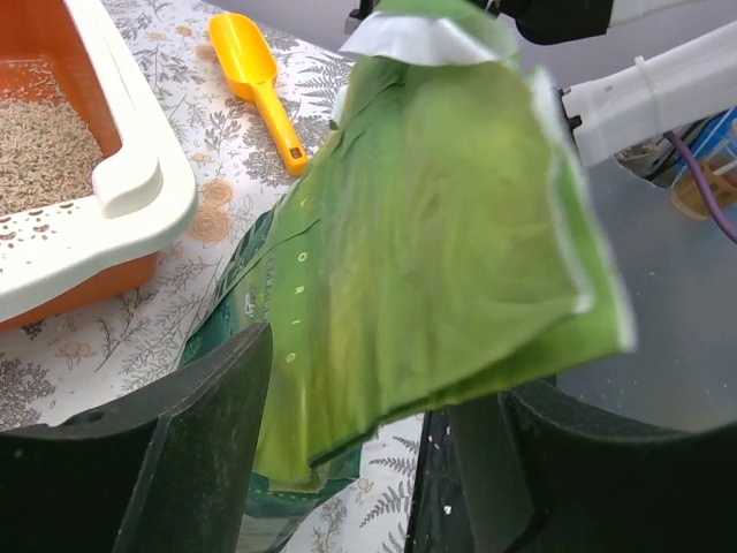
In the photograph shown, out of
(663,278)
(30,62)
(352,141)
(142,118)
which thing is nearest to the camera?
(352,141)

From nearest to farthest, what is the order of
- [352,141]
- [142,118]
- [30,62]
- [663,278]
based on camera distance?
[352,141]
[142,118]
[30,62]
[663,278]

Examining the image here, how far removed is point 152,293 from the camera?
0.365 meters

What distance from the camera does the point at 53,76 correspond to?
45.9 centimetres

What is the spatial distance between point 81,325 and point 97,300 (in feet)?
0.074

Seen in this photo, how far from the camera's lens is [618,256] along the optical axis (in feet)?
1.846

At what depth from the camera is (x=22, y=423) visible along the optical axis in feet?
0.953

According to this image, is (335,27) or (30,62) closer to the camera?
(30,62)

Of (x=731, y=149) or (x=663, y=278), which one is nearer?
(x=663, y=278)

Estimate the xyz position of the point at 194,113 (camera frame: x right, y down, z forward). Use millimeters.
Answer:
(-183, -185, 497)

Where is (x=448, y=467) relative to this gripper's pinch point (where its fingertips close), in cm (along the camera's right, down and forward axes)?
(7.2, 12.9, 20.5)

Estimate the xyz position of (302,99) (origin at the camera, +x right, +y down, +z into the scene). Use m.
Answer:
(-0.072, -0.227, 0.564)

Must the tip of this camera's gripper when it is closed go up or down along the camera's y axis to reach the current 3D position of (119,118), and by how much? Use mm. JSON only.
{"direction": "up", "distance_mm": 121}

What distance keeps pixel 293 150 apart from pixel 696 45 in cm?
36.2

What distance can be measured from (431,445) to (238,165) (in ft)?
1.084

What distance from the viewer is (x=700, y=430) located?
17.90 inches

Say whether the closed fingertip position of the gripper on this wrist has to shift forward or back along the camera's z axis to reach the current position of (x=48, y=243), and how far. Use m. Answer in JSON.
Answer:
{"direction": "forward", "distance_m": 0.096}

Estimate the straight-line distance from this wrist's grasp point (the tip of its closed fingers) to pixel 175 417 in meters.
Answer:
0.081

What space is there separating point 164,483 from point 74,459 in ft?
0.077

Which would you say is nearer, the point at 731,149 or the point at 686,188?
the point at 731,149

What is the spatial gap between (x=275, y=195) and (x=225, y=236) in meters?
0.075

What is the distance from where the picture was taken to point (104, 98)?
288mm

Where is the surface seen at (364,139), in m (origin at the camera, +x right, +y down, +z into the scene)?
(0.002, -0.043, 0.137)

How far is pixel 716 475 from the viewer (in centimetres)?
3.8

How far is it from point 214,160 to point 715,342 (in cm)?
60.2

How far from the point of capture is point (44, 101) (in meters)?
0.437

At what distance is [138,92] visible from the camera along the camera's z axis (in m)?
0.324
